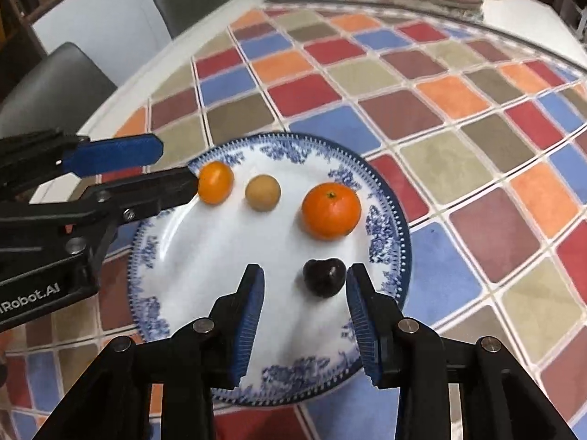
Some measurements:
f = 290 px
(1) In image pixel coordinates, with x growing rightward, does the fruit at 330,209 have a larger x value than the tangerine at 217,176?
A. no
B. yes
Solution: B.
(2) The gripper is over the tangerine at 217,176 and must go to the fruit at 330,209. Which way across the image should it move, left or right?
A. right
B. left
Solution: A.
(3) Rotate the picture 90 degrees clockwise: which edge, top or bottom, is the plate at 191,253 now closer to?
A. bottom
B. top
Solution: B.
